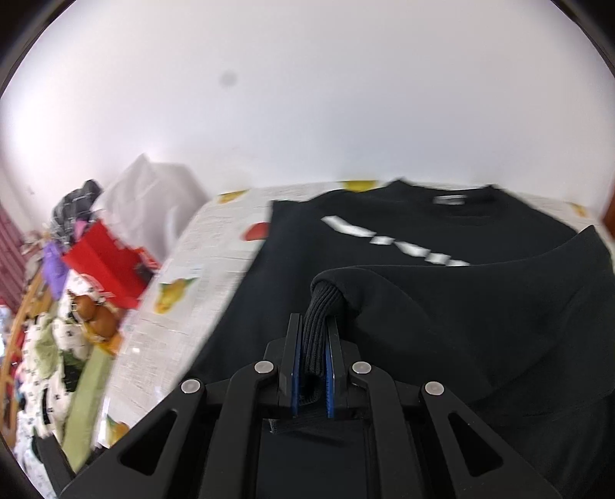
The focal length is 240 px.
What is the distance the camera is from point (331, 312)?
119 mm

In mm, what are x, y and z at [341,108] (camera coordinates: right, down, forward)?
(53, -256, 342)

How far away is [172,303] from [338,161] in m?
0.369

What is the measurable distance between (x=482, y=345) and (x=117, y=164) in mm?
779

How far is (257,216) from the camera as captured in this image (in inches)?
14.00

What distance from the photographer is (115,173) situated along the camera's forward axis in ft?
1.508

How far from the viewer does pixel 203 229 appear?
36.1 centimetres

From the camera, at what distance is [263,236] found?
315 mm

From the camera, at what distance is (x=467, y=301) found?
5.85 inches

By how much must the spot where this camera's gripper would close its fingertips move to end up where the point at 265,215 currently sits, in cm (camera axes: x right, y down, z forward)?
(-6.8, -10.3, 22.4)

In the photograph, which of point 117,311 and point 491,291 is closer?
point 491,291

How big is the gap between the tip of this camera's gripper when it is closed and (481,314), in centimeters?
13.0

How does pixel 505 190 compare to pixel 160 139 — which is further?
pixel 160 139

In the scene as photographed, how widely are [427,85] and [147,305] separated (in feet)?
1.759

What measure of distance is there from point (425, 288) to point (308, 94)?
35.6 centimetres

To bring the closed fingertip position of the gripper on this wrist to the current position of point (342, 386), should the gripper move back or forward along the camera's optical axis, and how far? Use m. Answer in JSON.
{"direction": "back", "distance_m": 0.059}

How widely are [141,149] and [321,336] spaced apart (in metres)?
0.592

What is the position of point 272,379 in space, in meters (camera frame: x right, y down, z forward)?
(-0.013, 0.041, 0.073)

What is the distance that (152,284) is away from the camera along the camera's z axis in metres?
0.302

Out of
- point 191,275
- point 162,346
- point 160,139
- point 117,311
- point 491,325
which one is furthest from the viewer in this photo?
point 117,311

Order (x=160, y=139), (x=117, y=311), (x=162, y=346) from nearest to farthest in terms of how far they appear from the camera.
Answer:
(x=162, y=346), (x=160, y=139), (x=117, y=311)

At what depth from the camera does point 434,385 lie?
63mm

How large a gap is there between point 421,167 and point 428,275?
0.301 metres

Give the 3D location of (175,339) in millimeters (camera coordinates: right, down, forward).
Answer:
(-158, 94, 233)

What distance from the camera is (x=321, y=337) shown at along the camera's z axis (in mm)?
105

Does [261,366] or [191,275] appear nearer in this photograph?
[261,366]

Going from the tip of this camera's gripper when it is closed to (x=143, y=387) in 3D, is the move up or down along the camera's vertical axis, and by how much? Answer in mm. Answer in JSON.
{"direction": "down", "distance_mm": 113}
